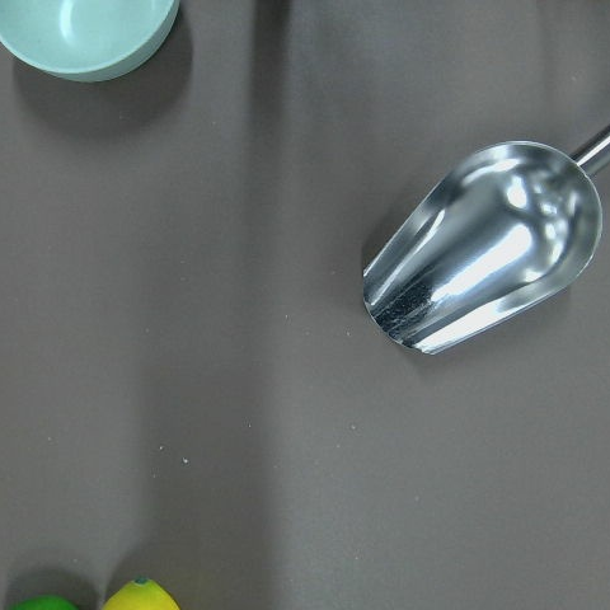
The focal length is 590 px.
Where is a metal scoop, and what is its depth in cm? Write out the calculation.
Pixel: (505, 231)
Opposite edges: (480, 150), (554, 293)
Size in the image = √((554 − 480)² + (293 − 150)²) = 161 px
True size ≈ 9.7 cm
Depth = focal length × true size ÷ size in the image = 590 × 9.7 ÷ 161 = 35.5 cm
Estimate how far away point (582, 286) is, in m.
0.380
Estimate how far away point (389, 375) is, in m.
0.393
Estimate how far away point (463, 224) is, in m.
0.368
